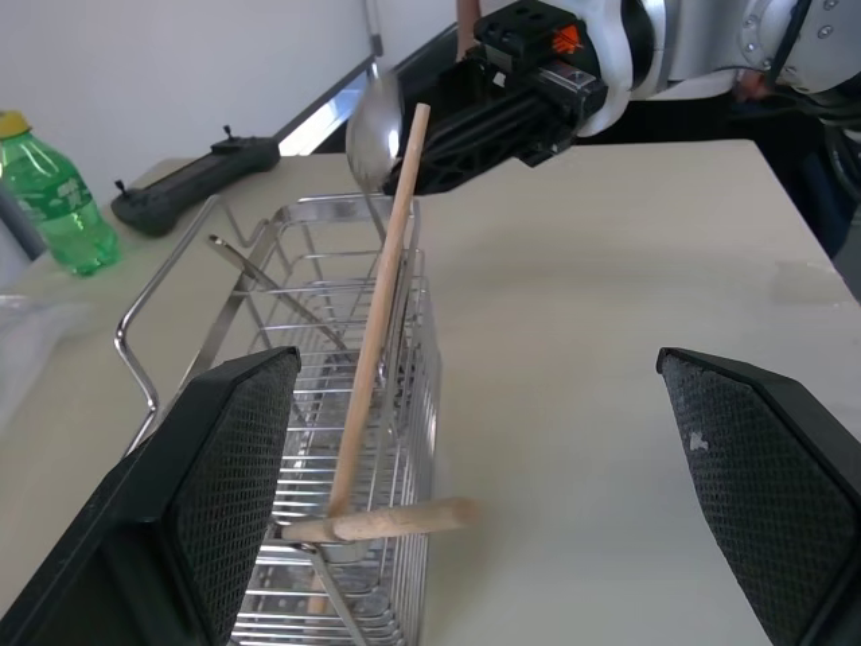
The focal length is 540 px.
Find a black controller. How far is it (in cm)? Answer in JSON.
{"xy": [151, 209], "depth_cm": 57.9}
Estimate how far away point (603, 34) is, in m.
0.210
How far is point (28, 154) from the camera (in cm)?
48.7
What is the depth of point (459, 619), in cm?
25.4
